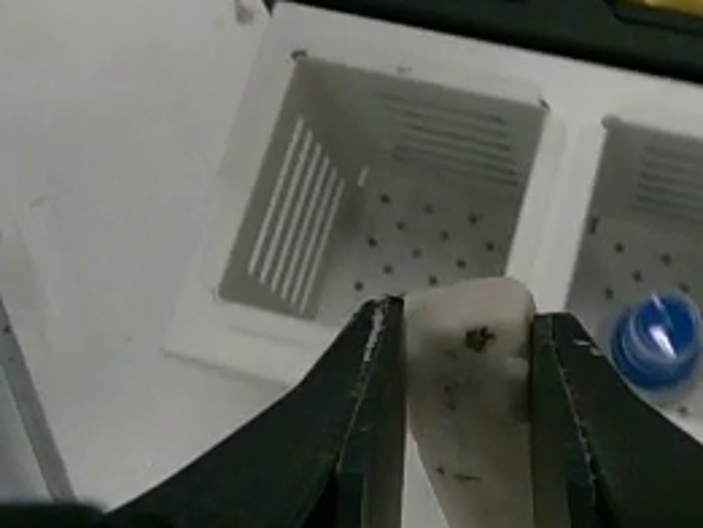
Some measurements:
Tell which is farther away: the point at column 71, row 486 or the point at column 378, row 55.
the point at column 71, row 486
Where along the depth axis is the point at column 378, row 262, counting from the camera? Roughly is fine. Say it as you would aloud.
three hundred ninety-five millimetres
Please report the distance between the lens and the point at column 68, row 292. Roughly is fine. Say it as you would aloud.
four hundred forty-one millimetres
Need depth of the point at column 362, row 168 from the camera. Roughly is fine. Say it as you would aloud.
three hundred ninety-three millimetres
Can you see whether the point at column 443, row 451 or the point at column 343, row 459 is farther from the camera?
the point at column 443, row 451
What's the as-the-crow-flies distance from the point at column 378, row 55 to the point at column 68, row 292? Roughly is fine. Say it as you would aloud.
one hundred ninety-eight millimetres
